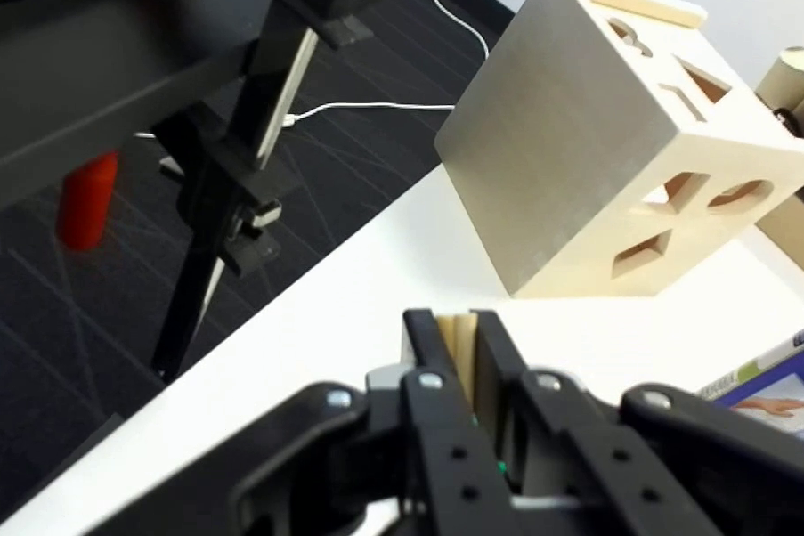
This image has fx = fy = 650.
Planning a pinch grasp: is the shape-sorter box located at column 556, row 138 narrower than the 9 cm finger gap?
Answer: no
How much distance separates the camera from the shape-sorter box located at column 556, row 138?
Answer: ~37.8 cm
